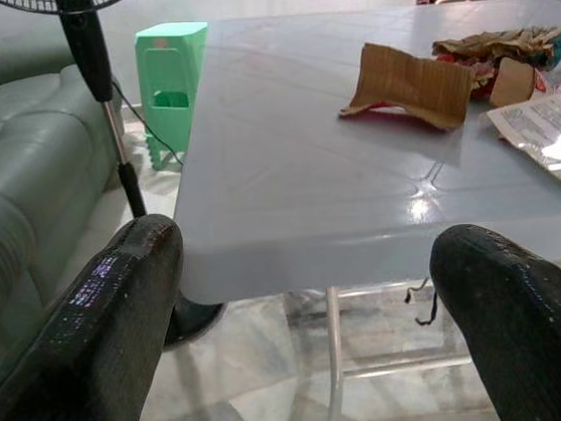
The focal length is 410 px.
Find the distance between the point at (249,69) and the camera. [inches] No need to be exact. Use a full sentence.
Seen from the camera, the point at (249,69) lies at a depth of 21 in.
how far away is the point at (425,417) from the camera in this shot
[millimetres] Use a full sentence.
Seen from the camera, the point at (425,417) lies at a depth of 879 mm.
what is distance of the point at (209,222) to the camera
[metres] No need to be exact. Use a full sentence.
The point at (209,222) is at a depth of 0.25 m.
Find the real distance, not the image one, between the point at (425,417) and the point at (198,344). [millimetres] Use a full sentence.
The vector from the point at (425,417) to the point at (198,344) has a length of 564 mm.
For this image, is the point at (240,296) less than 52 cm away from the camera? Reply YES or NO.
YES
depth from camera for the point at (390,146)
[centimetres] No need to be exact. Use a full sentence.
From the lens, the point at (390,146) is about 33 cm away.
